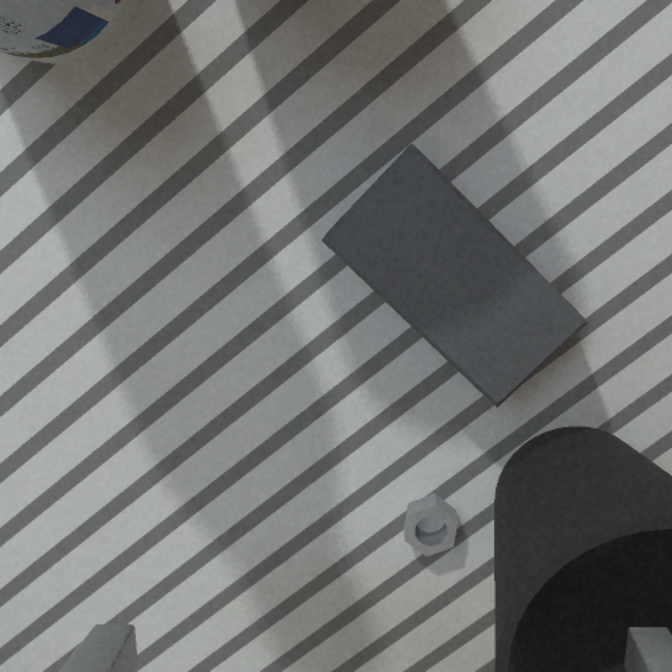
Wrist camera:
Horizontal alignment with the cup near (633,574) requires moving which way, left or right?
right
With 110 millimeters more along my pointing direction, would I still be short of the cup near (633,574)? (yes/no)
no
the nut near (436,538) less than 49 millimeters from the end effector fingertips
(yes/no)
no
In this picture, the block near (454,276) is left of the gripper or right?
right
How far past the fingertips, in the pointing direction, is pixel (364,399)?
roughly 98 millimeters
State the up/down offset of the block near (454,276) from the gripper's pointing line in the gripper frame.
61 millimeters up
